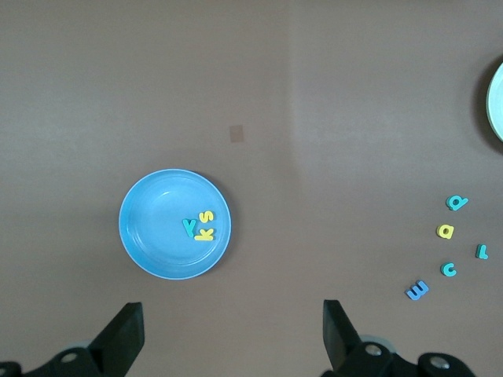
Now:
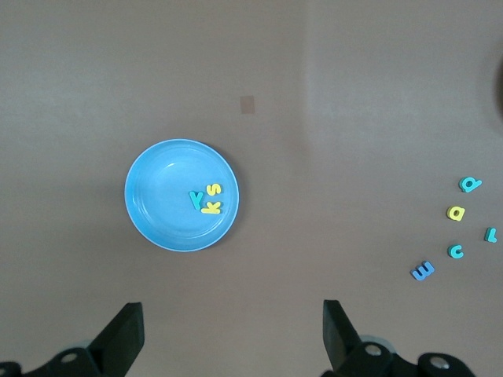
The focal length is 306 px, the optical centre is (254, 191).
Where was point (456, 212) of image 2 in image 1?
[445, 230]
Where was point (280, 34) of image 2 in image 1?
[266, 66]
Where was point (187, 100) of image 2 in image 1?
[178, 132]
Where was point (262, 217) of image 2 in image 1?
[255, 243]
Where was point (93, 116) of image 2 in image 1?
[87, 149]
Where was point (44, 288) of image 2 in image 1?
[38, 322]
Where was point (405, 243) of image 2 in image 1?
[397, 263]
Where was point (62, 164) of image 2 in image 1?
[57, 197]
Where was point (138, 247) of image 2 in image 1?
[133, 276]
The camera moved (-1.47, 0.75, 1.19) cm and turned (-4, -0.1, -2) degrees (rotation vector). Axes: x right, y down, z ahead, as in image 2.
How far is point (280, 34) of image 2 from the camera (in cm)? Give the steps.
Same point in image 1: (266, 66)
Lens distortion: small
Corrected for the turn = (266, 66) rotated by (4, 0.1, 2) degrees = (272, 41)
Parallax in x = 272 - 280 = -8 px, too small to triangulate
Depth ~ 50.7 cm
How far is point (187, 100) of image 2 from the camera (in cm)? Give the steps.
Same point in image 1: (178, 132)
Lens distortion: small
Corrected for the turn = (178, 132) rotated by (4, 0.1, 2) degrees = (180, 107)
Parallax in x = 180 - 187 = -7 px, too small to triangulate
Depth ~ 52.6 cm
